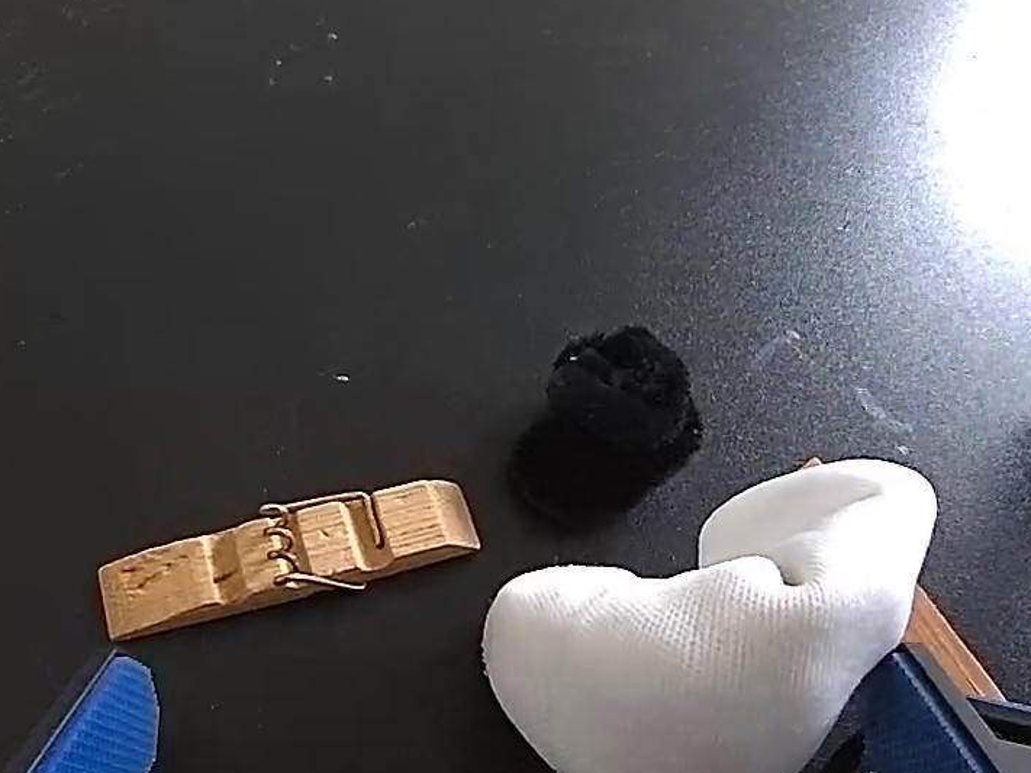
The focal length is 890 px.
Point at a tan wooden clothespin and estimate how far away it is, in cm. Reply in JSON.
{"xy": [353, 538], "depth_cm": 13.2}
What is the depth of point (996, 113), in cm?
24.2
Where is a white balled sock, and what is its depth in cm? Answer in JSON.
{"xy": [666, 702], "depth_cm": 9.4}
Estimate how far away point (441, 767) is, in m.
0.124
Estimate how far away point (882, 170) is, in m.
0.213
